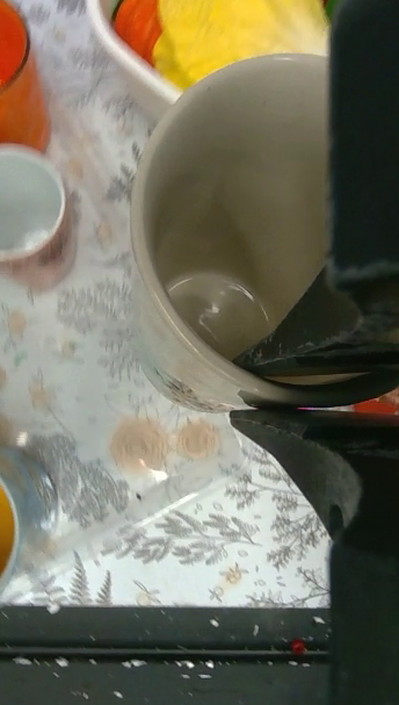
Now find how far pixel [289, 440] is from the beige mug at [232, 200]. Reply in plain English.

The distance separating the beige mug at [232, 200] and pixel [289, 440] is roughly 10.9 centimeters.

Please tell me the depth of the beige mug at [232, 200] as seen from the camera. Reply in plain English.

Along the camera's viewing axis, the beige mug at [232, 200] is 18.0 centimeters out.

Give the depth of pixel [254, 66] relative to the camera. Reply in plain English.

Along the camera's viewing axis, pixel [254, 66] is 13.6 centimeters out.

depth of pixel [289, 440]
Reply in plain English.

The camera depth at pixel [289, 440] is 9.6 centimeters.

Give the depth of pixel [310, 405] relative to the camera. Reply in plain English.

Relative to the camera, pixel [310, 405] sits at a depth of 12.0 centimeters.

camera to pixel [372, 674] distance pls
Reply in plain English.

Seen from the camera, pixel [372, 674] lies at a depth of 3.1 centimeters.

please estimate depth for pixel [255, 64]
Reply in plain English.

The image puts pixel [255, 64] at a depth of 13.6 centimeters.

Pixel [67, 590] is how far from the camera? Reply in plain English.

Pixel [67, 590] appears at a camera distance of 32.8 centimeters.

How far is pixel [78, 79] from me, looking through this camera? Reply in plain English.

The camera depth at pixel [78, 79] is 41.5 centimeters.

